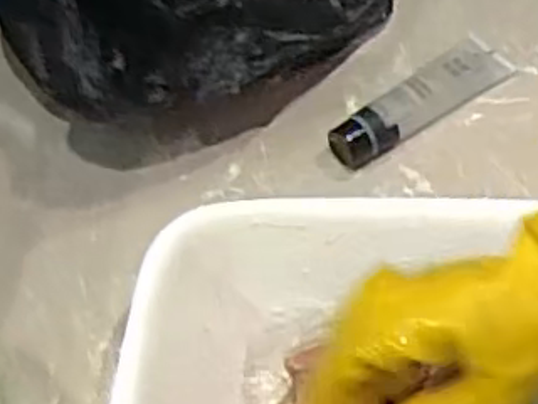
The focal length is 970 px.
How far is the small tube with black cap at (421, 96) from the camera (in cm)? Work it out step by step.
Edges: (332, 154), (497, 53)
Real size: about 13.0 cm
Apparent size = sqrt((497 - 332)^2 + (154 - 53)^2) = 193 px
Depth = focal length * real size / apparent size = 970 * 13.0 / 193 = 65.3 cm
